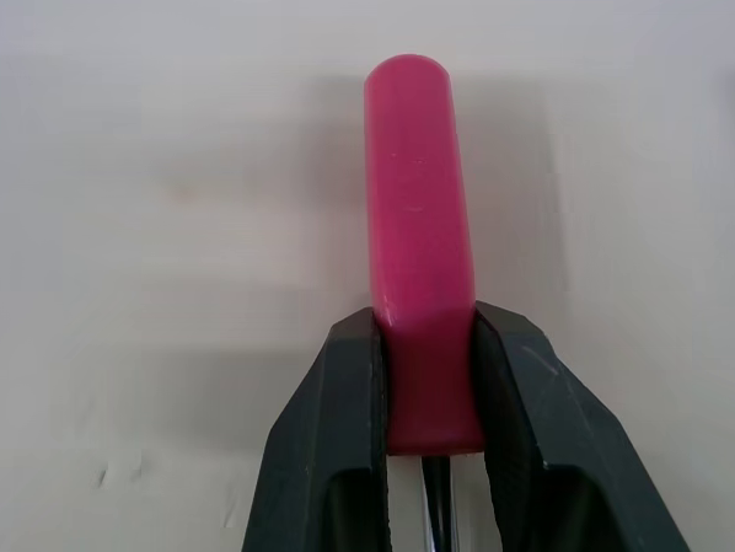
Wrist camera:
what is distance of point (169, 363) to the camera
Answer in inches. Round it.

It's about 4 in away.

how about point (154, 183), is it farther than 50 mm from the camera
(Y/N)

Y

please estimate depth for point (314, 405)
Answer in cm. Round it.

Maybe 7 cm.

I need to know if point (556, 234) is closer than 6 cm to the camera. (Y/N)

N

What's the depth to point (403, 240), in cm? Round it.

Around 9 cm.

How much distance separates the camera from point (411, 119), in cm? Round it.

Estimated at 10 cm.

